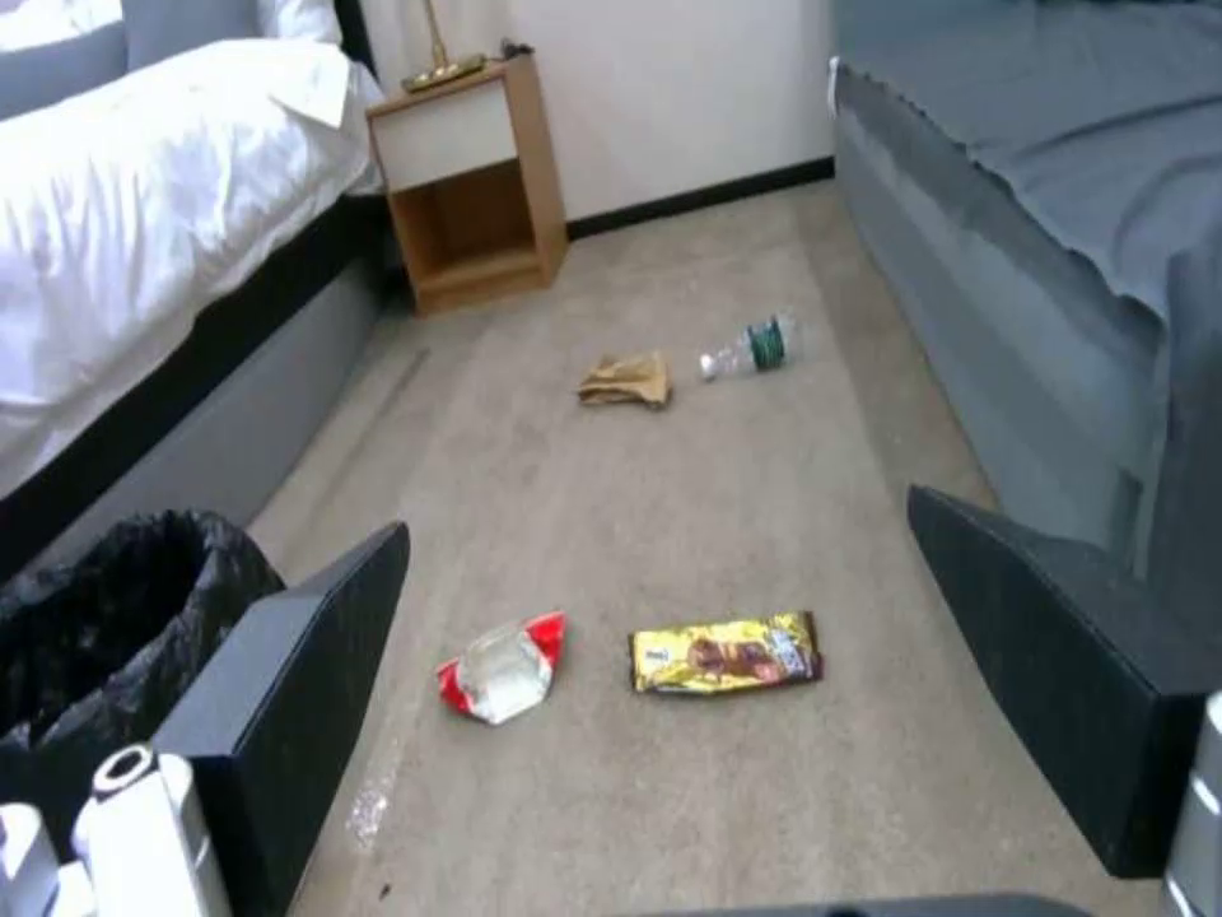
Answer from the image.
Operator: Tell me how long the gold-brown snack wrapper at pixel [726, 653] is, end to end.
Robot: 20 cm
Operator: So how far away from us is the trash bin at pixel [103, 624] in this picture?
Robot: 62 cm
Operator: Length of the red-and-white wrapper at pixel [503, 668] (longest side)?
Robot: 14 cm
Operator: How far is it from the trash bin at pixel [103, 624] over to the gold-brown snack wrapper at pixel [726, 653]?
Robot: 63 cm
